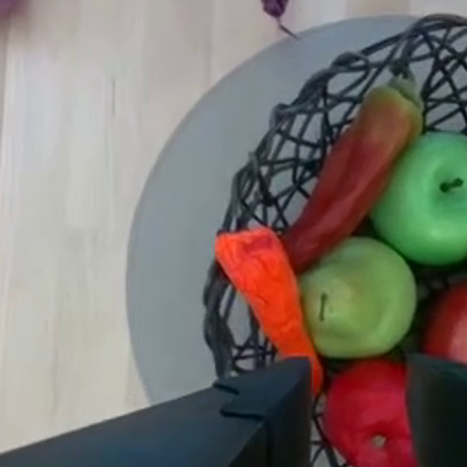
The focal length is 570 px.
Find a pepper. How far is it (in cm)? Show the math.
Location: (353, 180)
Edge pixels: (324, 158), (381, 194)
Size in the image = sqrt((381 - 324)**2 + (194 - 158)**2) = 67 px
Actual size ~ 3.6 cm
Distance = focal length * actual size / size in the image = 570 * 3.6 / 67 = 30.6 cm
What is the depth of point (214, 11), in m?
0.400
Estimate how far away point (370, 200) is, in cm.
30.5
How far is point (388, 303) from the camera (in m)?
0.307
